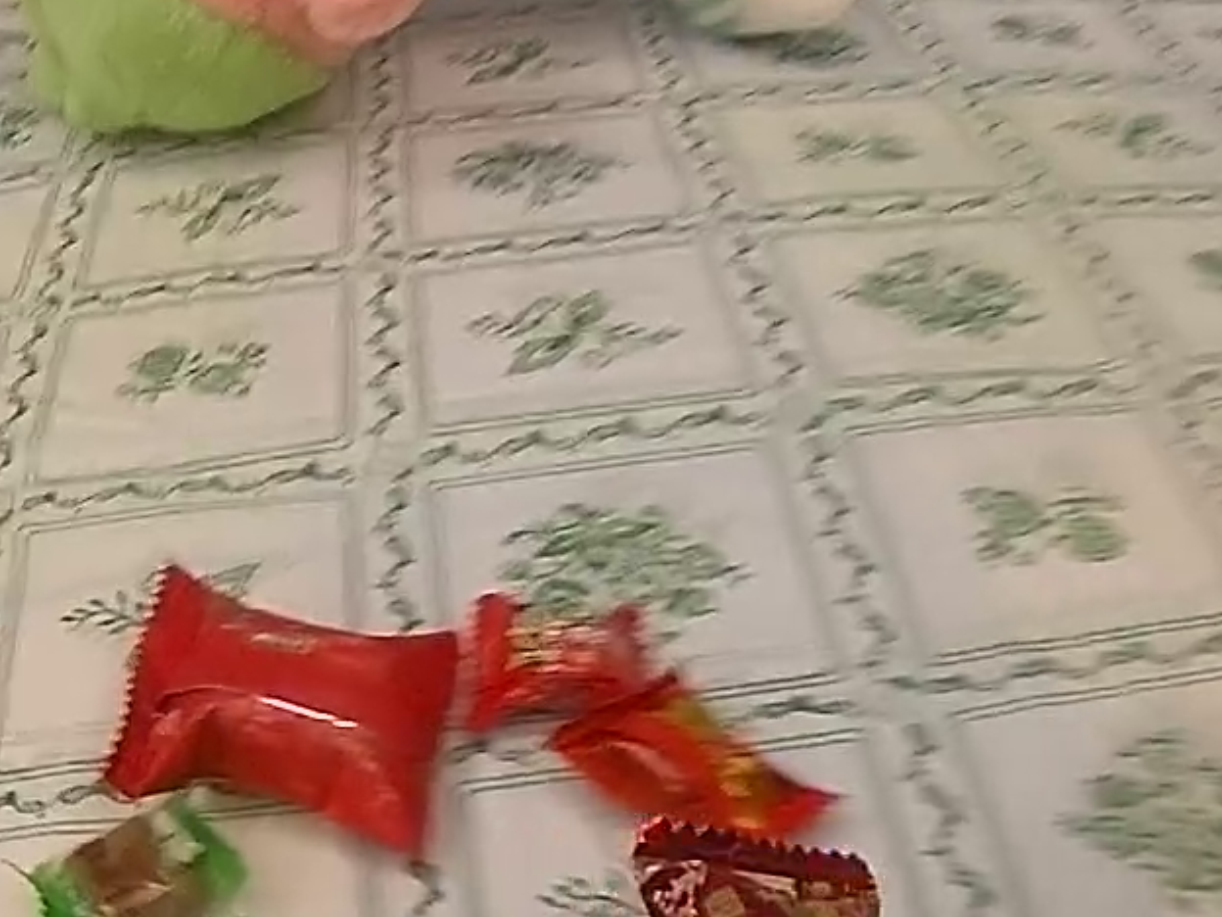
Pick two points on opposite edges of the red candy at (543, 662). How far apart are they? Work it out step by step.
True span ≈ 3.8 cm
Edges: (463, 662), (647, 662)
Span in the image = 647 - 463 = 184 px
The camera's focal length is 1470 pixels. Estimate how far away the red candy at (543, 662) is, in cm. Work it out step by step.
Depth = focal length × true span / span in the image = 1470 × 3.8 / 184 = 30.4 cm
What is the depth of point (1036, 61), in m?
0.516
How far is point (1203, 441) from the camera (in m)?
0.368
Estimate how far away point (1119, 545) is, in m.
0.340
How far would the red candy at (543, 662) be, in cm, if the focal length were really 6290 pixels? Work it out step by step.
Depth = focal length × true span / span in the image = 6290 × 3.8 / 184 = 129.9 cm
